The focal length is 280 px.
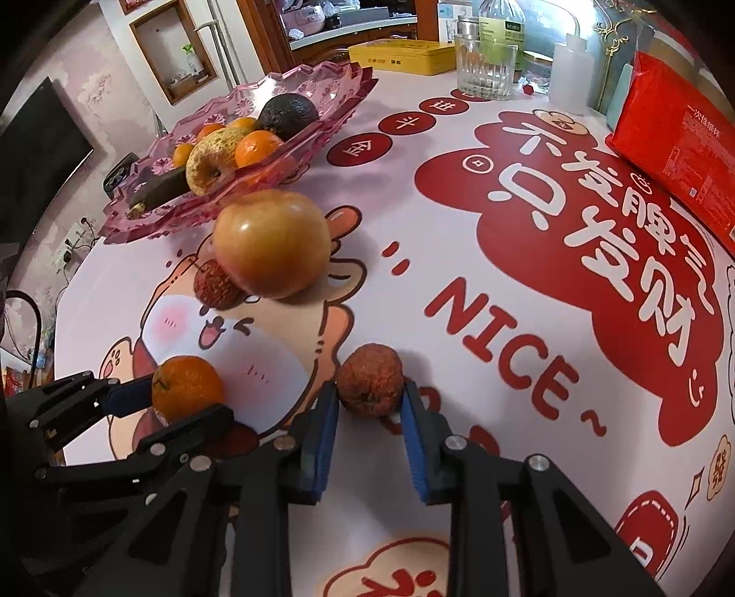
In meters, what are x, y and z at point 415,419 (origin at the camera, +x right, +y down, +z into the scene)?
(0.016, 0.036, 0.092)

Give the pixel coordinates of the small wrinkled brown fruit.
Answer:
(370, 381)

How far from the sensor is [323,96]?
0.716 ft

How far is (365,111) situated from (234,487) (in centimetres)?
35.0

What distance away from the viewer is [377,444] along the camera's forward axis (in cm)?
12.2

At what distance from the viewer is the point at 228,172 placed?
6.85 inches

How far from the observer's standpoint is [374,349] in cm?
11.4

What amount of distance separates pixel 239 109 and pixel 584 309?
0.396 m

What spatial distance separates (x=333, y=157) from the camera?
223mm

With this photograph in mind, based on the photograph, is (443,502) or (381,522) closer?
(443,502)

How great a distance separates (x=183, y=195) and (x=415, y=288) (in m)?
0.245

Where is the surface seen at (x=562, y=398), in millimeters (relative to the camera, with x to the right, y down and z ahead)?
(99, 42, 114)

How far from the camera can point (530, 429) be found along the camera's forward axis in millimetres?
111

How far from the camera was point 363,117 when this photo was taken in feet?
0.834

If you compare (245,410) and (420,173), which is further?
(420,173)

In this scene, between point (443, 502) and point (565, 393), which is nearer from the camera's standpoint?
point (443, 502)

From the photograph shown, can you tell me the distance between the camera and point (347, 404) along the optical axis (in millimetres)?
113

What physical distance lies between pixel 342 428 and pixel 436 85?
42.2 cm
